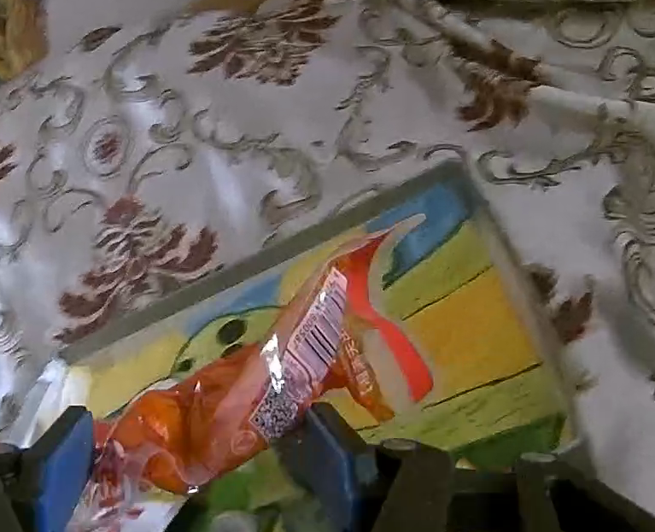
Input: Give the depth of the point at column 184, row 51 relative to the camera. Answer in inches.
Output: 26.1 in
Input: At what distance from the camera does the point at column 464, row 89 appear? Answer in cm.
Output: 54.1 cm
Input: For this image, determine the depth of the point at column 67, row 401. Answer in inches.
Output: 18.3 in
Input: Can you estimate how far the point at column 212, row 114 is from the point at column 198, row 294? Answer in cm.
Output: 21.6 cm
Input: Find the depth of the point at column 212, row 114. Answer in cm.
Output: 60.2 cm
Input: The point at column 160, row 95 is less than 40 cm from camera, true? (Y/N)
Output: N
